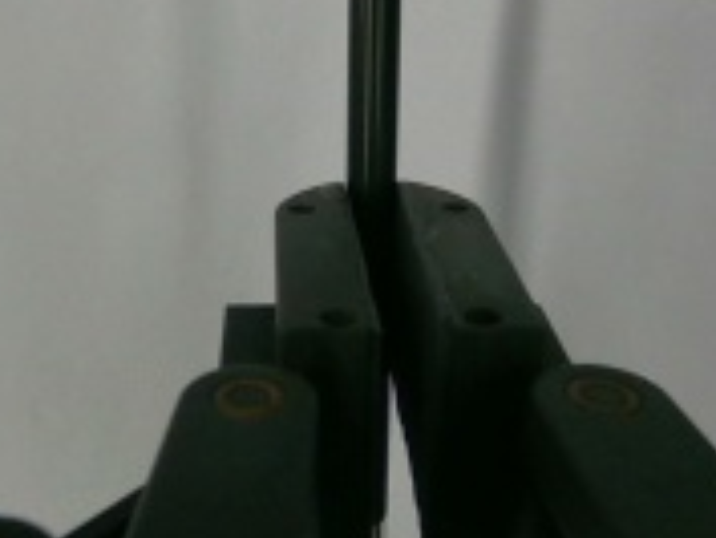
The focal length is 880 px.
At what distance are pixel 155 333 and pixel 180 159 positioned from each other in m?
0.04

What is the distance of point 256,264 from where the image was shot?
17.8 centimetres

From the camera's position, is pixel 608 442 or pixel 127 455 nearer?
pixel 608 442

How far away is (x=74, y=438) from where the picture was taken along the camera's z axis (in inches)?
7.50

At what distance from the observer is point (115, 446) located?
190 mm

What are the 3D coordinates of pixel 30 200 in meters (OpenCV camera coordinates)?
(-0.069, -0.015, 0.181)

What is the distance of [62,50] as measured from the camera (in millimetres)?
173

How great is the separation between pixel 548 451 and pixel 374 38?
48 mm

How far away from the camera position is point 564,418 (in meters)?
0.07

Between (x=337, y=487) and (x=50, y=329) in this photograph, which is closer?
(x=337, y=487)

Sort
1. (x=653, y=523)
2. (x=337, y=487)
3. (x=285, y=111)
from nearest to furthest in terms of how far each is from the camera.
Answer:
(x=653, y=523), (x=337, y=487), (x=285, y=111)

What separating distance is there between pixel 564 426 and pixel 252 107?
0.12 metres

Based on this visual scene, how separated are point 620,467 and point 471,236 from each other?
3.3cm

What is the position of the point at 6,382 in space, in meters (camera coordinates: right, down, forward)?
(-0.077, 0.025, 0.190)

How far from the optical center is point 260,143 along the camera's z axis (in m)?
0.17

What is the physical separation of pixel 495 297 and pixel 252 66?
0.348 ft

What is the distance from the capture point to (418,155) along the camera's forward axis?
6.65 inches

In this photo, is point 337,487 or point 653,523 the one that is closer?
point 653,523

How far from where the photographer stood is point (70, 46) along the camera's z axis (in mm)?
173

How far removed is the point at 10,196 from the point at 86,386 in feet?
0.14

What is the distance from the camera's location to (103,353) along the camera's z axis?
0.609ft

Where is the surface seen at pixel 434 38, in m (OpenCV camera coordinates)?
(0.014, -0.044, 0.164)

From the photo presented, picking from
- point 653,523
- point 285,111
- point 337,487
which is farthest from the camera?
point 285,111
